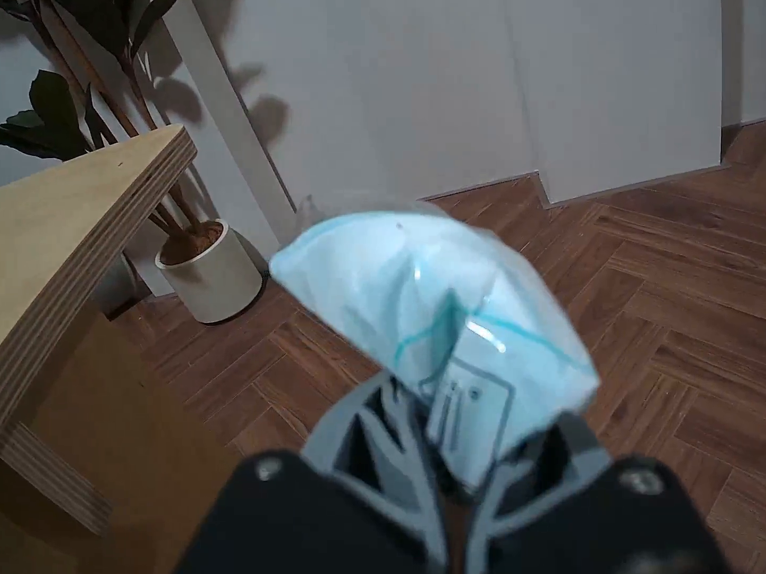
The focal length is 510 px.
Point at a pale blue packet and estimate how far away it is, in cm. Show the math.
Position in the image: (429, 311)
Opposite edges: (348, 213), (545, 428)
Apparent size = √((545 − 348)² + (428 − 213)²) = 292 px
Actual size ≈ 5.9 cm
Distance = focal length × actual size / apparent size = 510 × 5.9 / 292 = 10.3 cm
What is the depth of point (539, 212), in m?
1.425
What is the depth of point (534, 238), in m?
1.336
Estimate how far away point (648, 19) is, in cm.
117.4
